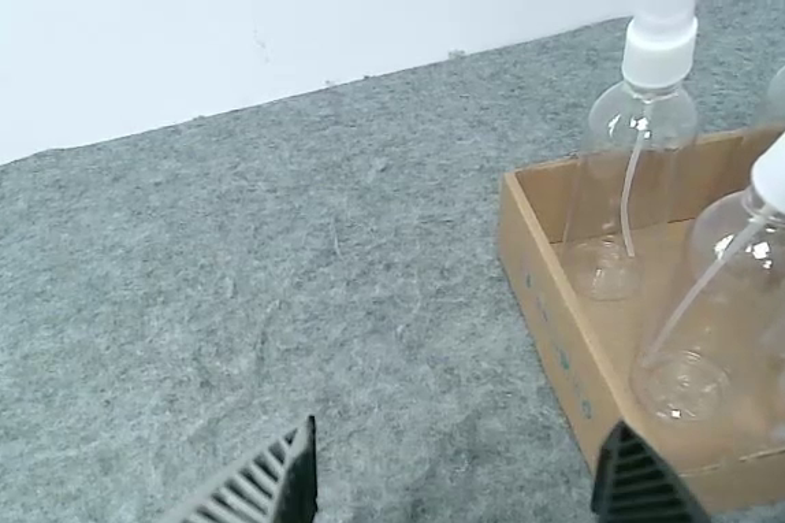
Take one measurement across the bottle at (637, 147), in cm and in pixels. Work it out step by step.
Actual size ~ 4.0 cm
Opposite edges: (586, 131), (681, 161)
Size in the image = sqrt((681 - 586)**2 + (161 - 131)**2) = 100 px
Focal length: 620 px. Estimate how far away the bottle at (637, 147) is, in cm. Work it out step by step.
Depth = focal length * actual size / size in the image = 620 * 4.0 / 100 = 24.8 cm
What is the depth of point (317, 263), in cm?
34.2
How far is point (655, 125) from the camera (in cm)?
23.6
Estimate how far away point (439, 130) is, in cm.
42.0
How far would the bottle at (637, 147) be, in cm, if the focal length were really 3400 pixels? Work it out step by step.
Depth = focal length * actual size / size in the image = 3400 * 4.0 / 100 = 136.0 cm
